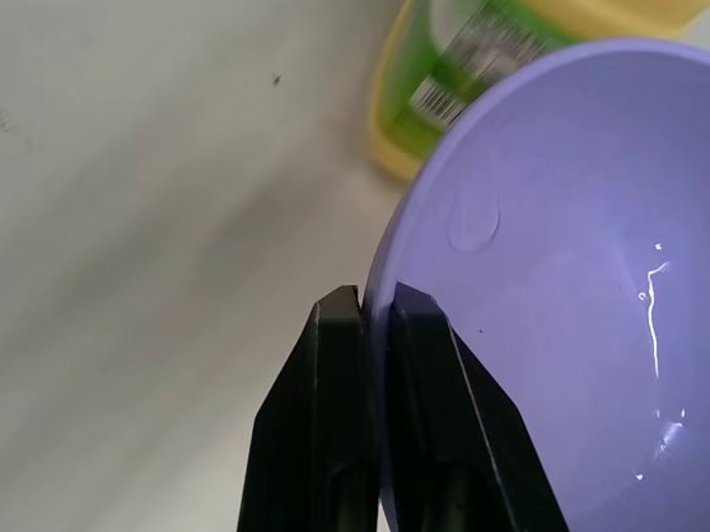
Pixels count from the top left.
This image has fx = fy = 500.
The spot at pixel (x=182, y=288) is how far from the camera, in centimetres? 21.7
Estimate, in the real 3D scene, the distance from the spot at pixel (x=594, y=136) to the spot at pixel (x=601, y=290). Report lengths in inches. 1.7
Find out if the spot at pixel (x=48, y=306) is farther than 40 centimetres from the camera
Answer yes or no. no
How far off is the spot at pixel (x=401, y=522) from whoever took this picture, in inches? 2.8
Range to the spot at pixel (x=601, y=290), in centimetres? 14.2
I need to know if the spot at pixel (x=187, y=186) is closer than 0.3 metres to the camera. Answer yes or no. yes
